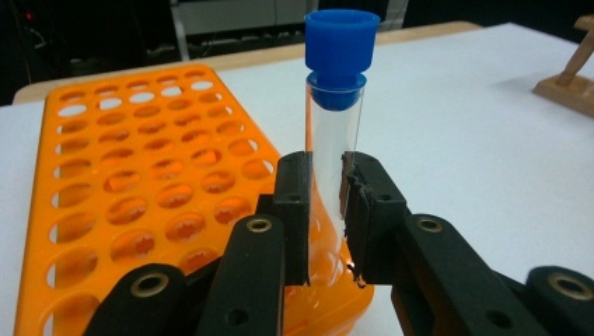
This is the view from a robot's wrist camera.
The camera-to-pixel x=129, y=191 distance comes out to 0.155 m.
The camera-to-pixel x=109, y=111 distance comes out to 0.209 m.
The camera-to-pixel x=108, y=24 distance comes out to 1.406 m.
